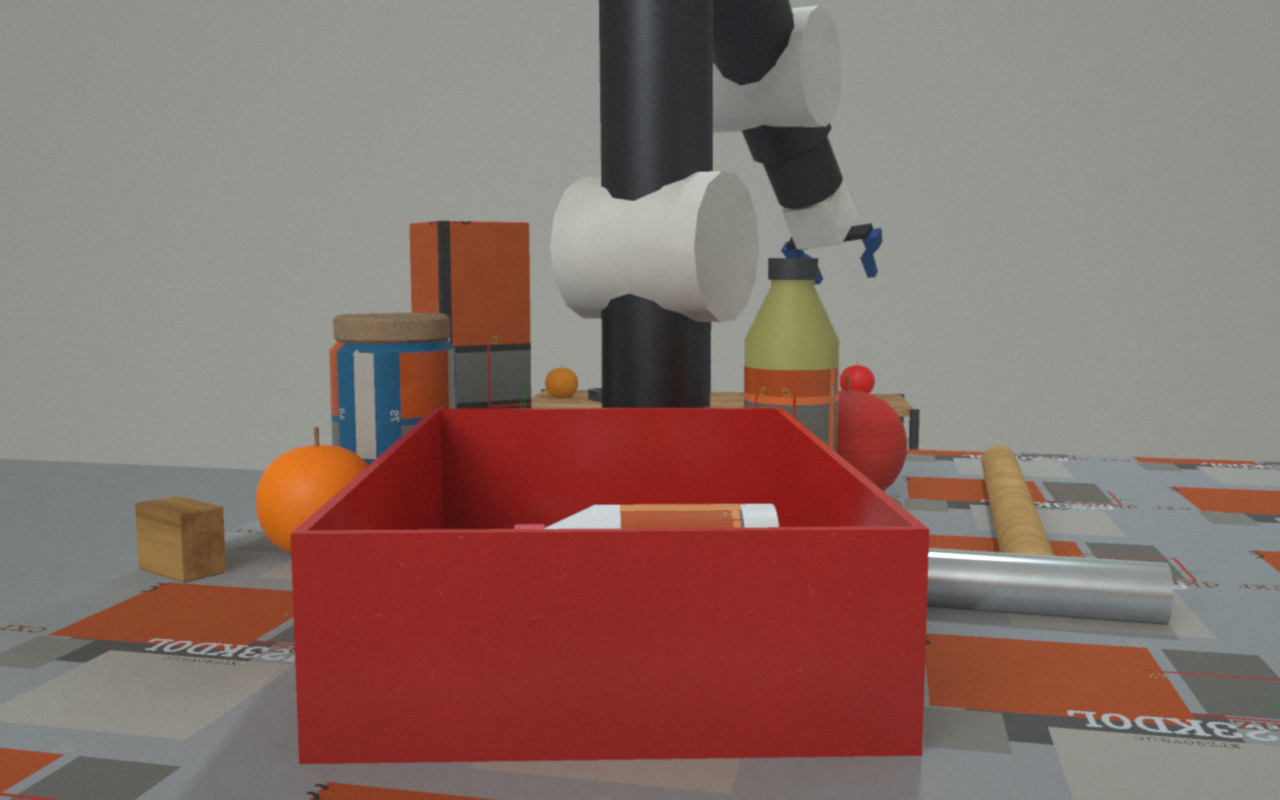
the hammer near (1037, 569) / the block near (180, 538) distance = 408 mm
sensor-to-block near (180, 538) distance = 558 mm
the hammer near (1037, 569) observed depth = 503 mm
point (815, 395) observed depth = 662 mm
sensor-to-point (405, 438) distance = 539 mm
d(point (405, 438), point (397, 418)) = 115 mm
